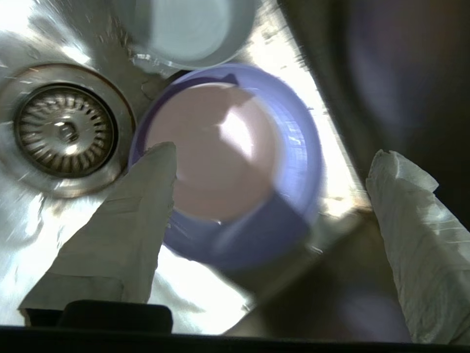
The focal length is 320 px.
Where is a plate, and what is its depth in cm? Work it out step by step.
Position in the image: (293, 166)
Endpoints: (189, 259), (270, 74)
Size in the image = sqrt((270 - 189)^2 + (259 - 74)^2) = 202 px
True size: about 21.0 cm
Distance from the camera = focal length * true size / size in the image = 320 * 21.0 / 202 = 33.3 cm
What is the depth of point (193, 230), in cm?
33.5
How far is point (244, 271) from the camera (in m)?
0.367
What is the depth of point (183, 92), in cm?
31.0
